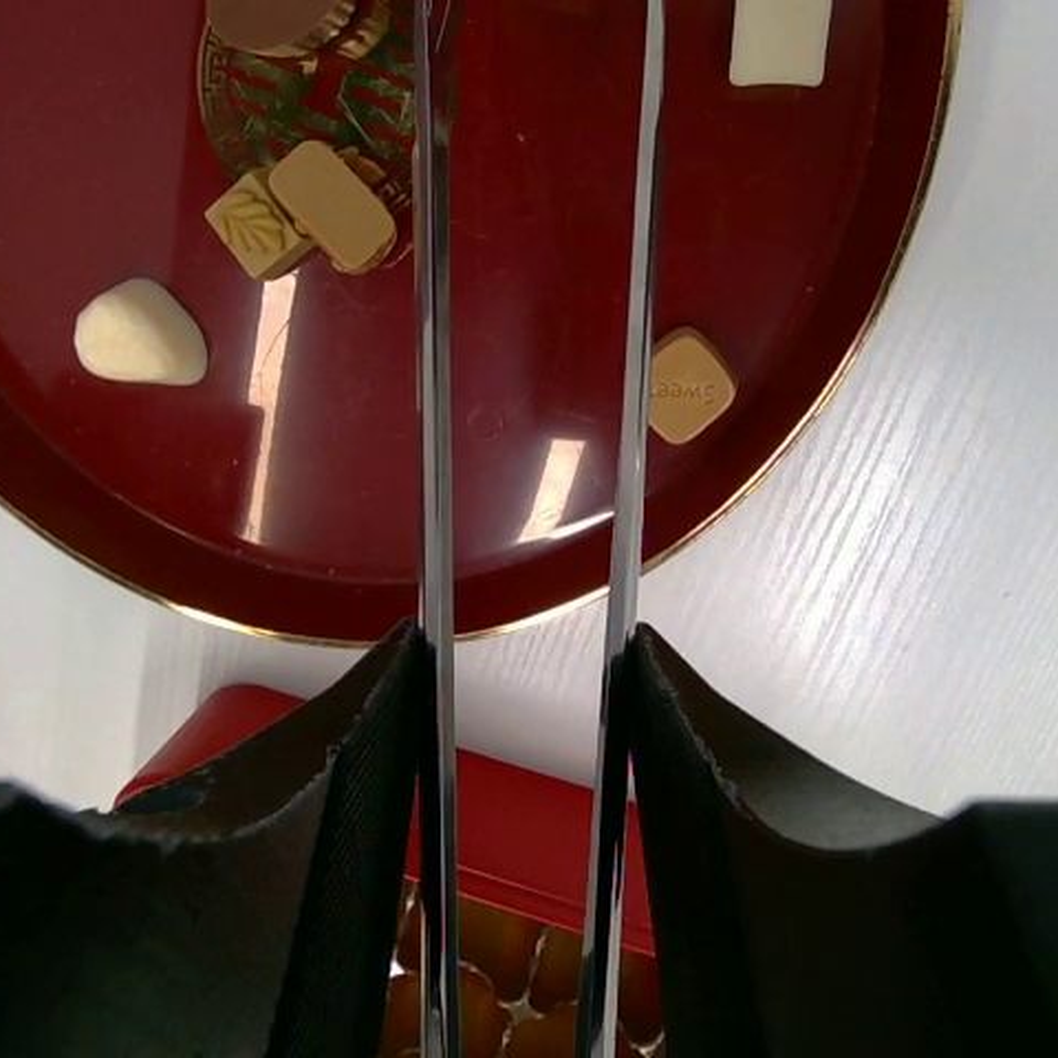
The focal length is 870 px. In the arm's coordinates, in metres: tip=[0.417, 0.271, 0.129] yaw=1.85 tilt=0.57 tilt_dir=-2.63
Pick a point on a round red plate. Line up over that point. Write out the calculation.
Round red plate: pixel (31, 177)
Going straight down, the gripper lands at: (584, 476)
Offset right in the picture ≈ -0.159 m
Offset up in the picture ≈ 0.081 m
Picture right, in the arm's axes = (cos(yaw), sin(yaw)) = (cos(1.85), sin(1.85)) = (-0.276, 0.961)
Picture up, in the arm's axes = (-sin(yaw), cos(yaw)) = (-0.961, -0.276)
Move = offset right × picture right + offset up × picture up = -0.159 × (-0.276, 0.961) + 0.081 × (-0.961, -0.276) = (-0.034, -0.175) m
Goal = tip + move = (0.417, 0.271) + (-0.034, -0.175) = (0.383, 0.096) m
Distance to move = √((-0.034)² + (-0.175)²) = 0.178 m
Lined up to begin with (within 0.02 m)? 0.178 ≥ 0.02, so no
